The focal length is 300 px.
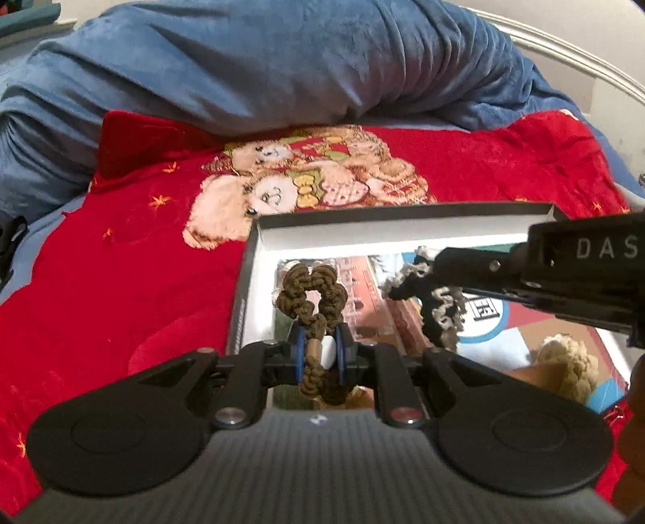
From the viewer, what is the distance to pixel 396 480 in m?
0.041

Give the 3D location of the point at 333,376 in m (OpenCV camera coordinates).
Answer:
(0.006, 0.050, 0.119)

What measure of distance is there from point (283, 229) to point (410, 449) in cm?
22.4

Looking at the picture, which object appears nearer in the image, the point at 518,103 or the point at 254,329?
the point at 254,329

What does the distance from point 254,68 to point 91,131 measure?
0.889 ft

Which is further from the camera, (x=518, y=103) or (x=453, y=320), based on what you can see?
(x=518, y=103)

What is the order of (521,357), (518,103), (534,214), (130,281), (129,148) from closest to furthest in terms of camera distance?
1. (521,357)
2. (130,281)
3. (534,214)
4. (129,148)
5. (518,103)

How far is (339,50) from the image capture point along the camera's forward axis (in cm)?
38.7

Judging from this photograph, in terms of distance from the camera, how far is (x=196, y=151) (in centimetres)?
45.2

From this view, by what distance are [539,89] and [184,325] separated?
33.74 inches

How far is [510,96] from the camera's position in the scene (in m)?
0.530

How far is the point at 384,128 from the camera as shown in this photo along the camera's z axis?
0.516 meters

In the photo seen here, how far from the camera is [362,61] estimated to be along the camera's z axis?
411 mm

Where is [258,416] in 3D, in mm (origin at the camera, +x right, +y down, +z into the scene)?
(-14, 38, 62)

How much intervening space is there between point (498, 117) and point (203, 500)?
0.725m

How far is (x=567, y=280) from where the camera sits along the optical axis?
65 mm

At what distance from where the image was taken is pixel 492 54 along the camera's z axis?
0.451 meters
